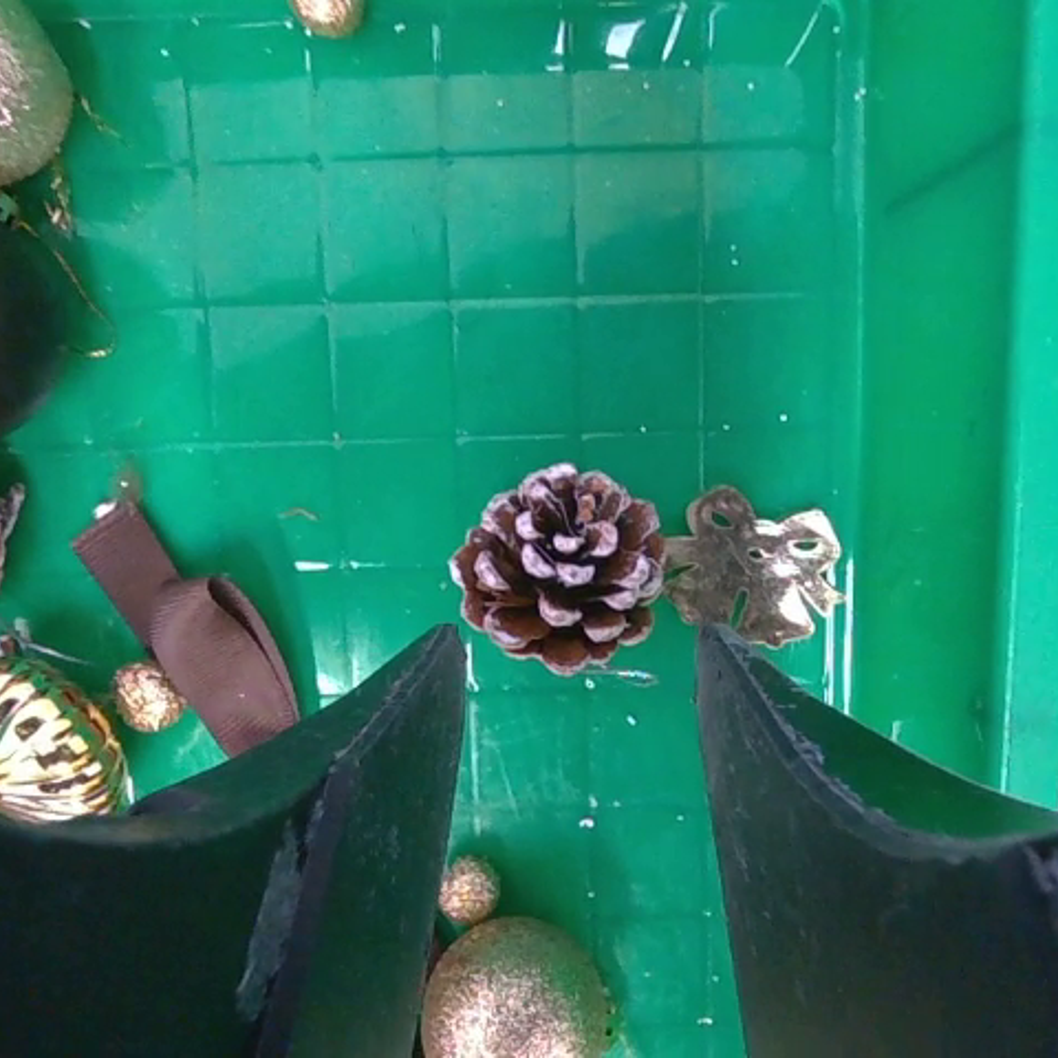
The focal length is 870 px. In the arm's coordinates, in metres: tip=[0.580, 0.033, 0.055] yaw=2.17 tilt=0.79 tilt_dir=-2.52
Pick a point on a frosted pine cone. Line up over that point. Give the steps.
Frosted pine cone: at (558, 574)
Spot straight below the gripper: (575, 642)
Error right in the picture ≈ -0.002 m
Error up in the picture ≈ 0.013 m
Picture right, in the arm's axes = (cos(yaw), sin(yaw)) = (cos(2.17), sin(2.17)) = (-0.564, 0.826)
Picture up, in the arm's axes = (-sin(yaw), cos(yaw)) = (-0.826, -0.564)
Move = error right × picture right + error up × picture up = -0.002 × (-0.564, 0.826) + 0.013 × (-0.826, -0.564) = (-0.010, -0.009) m
New position = tip + move = (0.580, 0.033) + (-0.010, -0.009) = (0.570, 0.024) m
Length of the move = √((-0.010)² + (-0.009)²) = 0.013 m
Already lined up (within 0.02 m)? 0.013 < 0.02, so yes
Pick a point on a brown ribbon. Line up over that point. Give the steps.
Brown ribbon: at (206, 633)
Spot straight below the gripper: (575, 642)
Error right in the picture ≈ -0.075 m
Error up in the picture ≈ -0.001 m
Picture right, in the arm's axes = (cos(yaw), sin(yaw)) = (cos(2.17), sin(2.17)) = (-0.564, 0.826)
Picture up, in the arm's axes = (-sin(yaw), cos(yaw)) = (-0.826, -0.564)
Move = error right × picture right + error up × picture up = -0.075 × (-0.564, 0.826) + (-0.001) × (-0.826, -0.564) = (0.043, -0.061) m
New position = tip + move = (0.580, 0.033) + (0.043, -0.061) = (0.623, -0.028) m
Length of the move = √(0.043² + (-0.061)²) = 0.075 m
Already lined up (within 0.02 m)? 0.075 ≥ 0.02, so no
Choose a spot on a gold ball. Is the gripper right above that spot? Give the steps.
Gold ball: at (470, 891)
Spot straight below the gripper: (575, 642)
Error right in the picture ≈ -0.024 m
Error up in the picture ≈ -0.060 m
Picture right, in the arm's axes = (cos(yaw), sin(yaw)) = (cos(2.17), sin(2.17)) = (-0.564, 0.826)
Picture up, in the arm's axes = (-sin(yaw), cos(yaw)) = (-0.826, -0.564)
Move = error right × picture right + error up × picture up = -0.024 × (-0.564, 0.826) + (-0.060) × (-0.826, -0.564) = (0.063, 0.014) m
New position = tip + move = (0.580, 0.033) + (0.063, 0.014) = (0.643, 0.047) m
Length of the move = √(0.063² + 0.014²) = 0.065 m
Lined up (within 0.02 m)? 0.065 ≥ 0.02, so no
